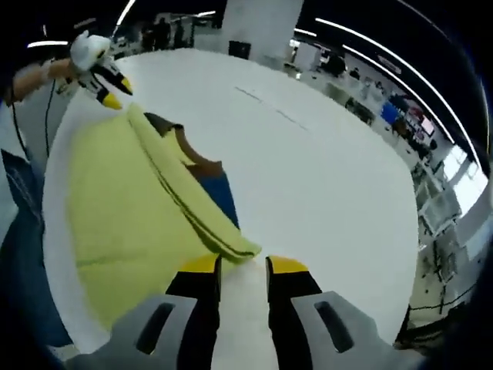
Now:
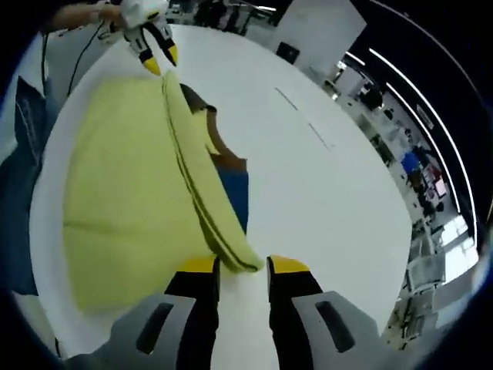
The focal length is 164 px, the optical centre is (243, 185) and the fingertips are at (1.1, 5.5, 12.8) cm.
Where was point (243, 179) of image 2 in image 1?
[223, 180]
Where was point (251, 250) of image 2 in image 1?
[246, 240]
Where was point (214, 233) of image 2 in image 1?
[208, 234]
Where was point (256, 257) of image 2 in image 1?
[252, 245]
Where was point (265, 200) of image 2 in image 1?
[249, 193]
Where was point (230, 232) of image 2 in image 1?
[222, 229]
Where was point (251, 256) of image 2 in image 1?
[247, 245]
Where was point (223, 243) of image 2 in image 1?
[218, 241]
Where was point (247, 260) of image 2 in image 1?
[244, 249]
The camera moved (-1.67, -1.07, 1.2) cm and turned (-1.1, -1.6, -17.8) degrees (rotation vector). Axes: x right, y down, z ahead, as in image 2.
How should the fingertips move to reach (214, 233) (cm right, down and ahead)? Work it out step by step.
Match in image 1: (208, 234)
Lens distortion: small
Corrected for the turn = (208, 234) rotated by (1.1, 1.6, 17.8) degrees = (200, 218)
Parallax in y = 218 - 233 = -15 px
Pixels from centre = 218 - 185 = 33 px
Depth = (focal length * move down - pixels from centre * move ahead) / parallax = (164 * (-1.07) - 33 * 1.2) / (-15) = (-175.48 - 39.6) / (-15) = -215.08 / (-15) = 14.3 cm
Right of the camera ≈ -2.6 cm
Down from the camera ≈ 4.4 cm
Offset = (right, down, depth) - fingertips = (-2.6, 4.4, 14.3) - (1.1, 5.5, 12.8) = (-3.7, -1.1, 1.5) cm
Between the fingers? no
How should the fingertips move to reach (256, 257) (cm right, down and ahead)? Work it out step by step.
Match in image 1: (252, 245)
Lens distortion: too large to triangulate
Depth ≈ 13.5 cm
Right of the camera ≈ 1.2 cm
Down from the camera ≈ 6.4 cm
Offset = (right, down, depth) - fingertips = (1.2, 6.4, 13.5) - (1.1, 5.5, 12.8) = (0.1, 0.9, 0.7) cm
Between the fingers? maybe
